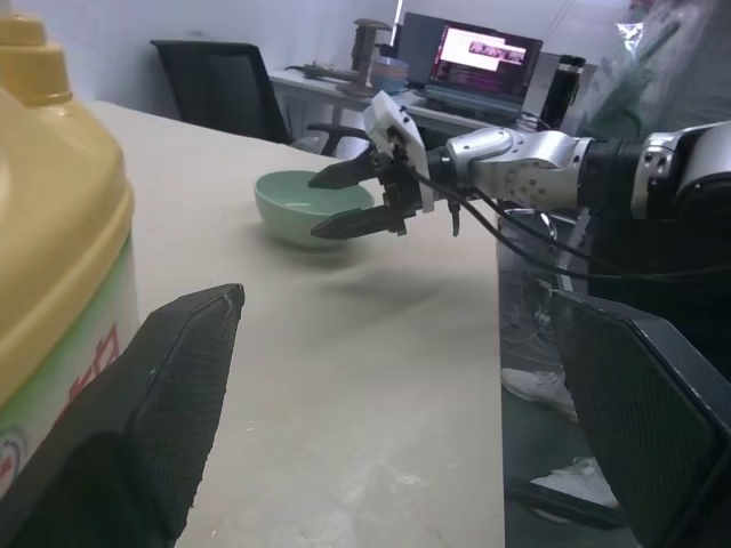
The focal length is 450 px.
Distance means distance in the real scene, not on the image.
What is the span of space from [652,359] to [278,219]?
1.323 feet

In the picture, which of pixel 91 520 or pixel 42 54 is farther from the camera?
pixel 42 54

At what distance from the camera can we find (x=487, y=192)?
41.2cm

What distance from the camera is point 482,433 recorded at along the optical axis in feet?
1.035

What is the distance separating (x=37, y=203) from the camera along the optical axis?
0.115 meters

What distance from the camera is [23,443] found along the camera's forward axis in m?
0.103

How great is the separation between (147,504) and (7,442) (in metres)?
0.063

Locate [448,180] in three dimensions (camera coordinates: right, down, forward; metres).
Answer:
(0.075, -0.086, 0.408)

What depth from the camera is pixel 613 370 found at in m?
0.076

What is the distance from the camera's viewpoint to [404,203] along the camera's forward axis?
40.3 centimetres

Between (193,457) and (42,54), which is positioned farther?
(42,54)

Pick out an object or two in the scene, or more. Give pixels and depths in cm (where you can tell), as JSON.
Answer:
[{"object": "desk", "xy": [344, 93], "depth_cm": 127.4}, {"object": "open laptop", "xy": [480, 63], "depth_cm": 141.6}, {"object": "black office chair", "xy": [223, 86]}]

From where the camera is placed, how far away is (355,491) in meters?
0.259

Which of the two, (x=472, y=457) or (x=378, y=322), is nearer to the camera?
(x=472, y=457)

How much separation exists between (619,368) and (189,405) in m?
0.070

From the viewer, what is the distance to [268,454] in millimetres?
268

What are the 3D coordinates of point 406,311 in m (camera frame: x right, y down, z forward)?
(0.038, 0.033, 0.426)

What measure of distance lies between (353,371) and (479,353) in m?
0.119
